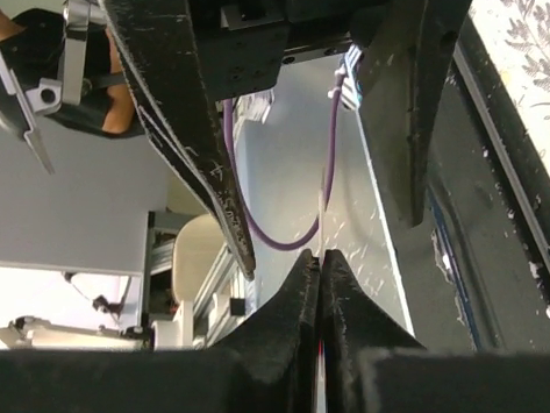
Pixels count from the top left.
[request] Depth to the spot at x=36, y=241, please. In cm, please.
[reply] 229
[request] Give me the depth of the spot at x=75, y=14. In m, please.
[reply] 0.78
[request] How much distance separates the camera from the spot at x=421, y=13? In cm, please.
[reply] 16
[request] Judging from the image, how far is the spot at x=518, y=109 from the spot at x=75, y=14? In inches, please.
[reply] 27
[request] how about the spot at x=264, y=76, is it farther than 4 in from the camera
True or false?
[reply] true
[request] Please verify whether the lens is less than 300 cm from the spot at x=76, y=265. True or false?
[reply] true
